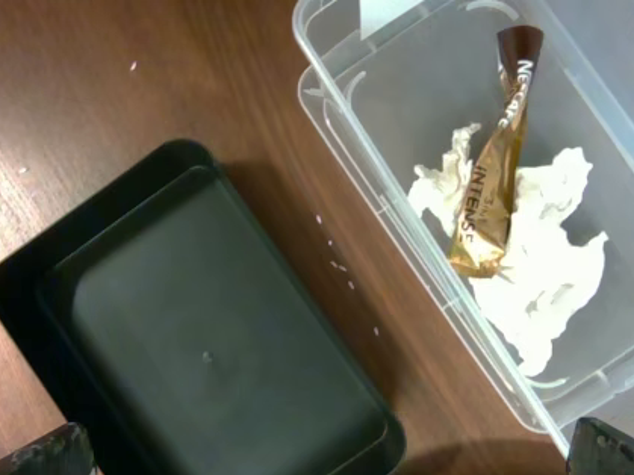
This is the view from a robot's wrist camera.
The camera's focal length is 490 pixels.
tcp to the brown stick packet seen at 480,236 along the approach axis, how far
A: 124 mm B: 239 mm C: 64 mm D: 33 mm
B
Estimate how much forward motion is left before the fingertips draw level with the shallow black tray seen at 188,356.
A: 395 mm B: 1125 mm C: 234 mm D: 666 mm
C
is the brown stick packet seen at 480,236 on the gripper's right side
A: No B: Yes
B
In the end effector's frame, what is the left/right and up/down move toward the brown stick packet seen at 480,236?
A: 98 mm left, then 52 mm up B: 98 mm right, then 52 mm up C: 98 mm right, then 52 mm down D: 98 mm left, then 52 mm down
C
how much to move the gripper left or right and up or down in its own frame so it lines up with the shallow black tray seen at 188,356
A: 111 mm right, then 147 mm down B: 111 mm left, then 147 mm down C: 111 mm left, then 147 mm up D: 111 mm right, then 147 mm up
B
